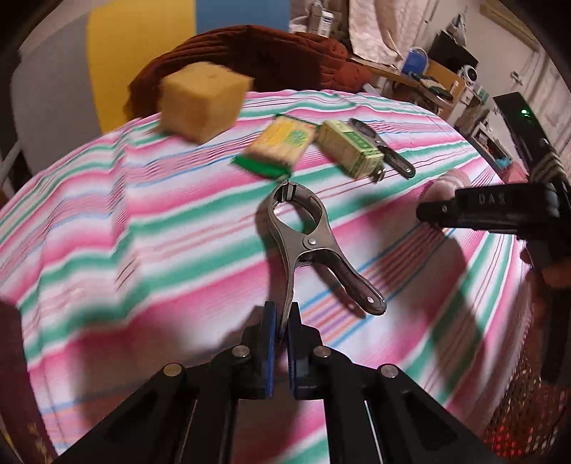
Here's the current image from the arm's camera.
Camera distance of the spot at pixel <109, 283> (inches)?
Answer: 4.9 in
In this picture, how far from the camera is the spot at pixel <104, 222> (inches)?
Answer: 5.9 in
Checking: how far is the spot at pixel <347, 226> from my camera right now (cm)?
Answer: 17.6 cm
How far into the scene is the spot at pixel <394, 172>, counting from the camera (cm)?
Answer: 23.5 cm
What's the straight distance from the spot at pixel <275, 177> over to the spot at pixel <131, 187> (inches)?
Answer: 5.1 in
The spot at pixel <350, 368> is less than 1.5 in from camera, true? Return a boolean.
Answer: false
